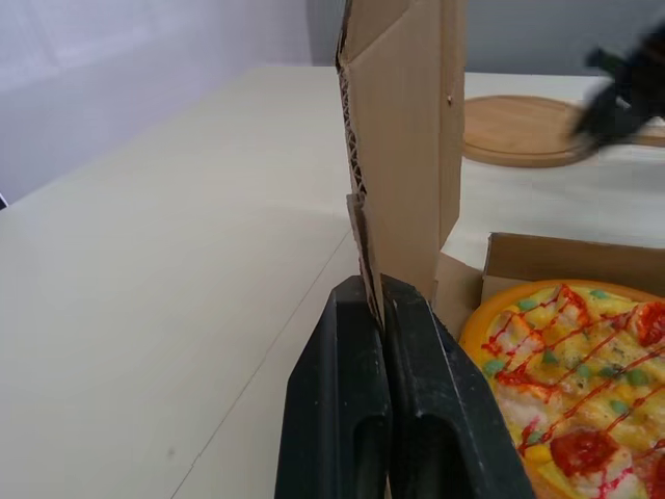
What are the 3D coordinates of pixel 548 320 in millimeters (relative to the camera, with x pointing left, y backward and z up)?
(-133, -254, -43)

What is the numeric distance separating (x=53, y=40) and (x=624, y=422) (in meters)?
0.87

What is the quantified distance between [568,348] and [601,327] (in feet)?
0.09

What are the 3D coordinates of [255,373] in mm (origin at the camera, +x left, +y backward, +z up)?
(55, -286, -86)

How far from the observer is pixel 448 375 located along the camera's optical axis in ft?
0.20

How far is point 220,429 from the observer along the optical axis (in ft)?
0.84

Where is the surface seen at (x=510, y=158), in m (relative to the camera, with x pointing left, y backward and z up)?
(-0.198, -0.459, 0.104)

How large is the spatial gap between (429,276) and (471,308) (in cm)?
8.8

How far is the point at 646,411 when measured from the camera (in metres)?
0.21

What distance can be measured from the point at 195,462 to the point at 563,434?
204 mm

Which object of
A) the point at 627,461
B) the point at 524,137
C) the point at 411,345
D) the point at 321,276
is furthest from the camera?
the point at 524,137

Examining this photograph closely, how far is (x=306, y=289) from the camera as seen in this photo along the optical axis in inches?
13.52

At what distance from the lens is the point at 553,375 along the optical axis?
23.0cm

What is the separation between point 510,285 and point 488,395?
267 mm

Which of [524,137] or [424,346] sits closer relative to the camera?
[424,346]

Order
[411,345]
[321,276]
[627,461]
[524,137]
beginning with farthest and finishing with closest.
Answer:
[524,137] → [321,276] → [627,461] → [411,345]

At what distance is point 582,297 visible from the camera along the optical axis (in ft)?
0.86

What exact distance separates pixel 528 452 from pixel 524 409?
2.3cm

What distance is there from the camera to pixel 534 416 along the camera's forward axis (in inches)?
8.43

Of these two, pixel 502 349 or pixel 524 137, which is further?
pixel 524 137

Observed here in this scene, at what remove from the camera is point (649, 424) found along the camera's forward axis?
0.20 meters

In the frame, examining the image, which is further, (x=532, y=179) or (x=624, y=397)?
(x=532, y=179)

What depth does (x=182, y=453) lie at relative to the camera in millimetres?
247
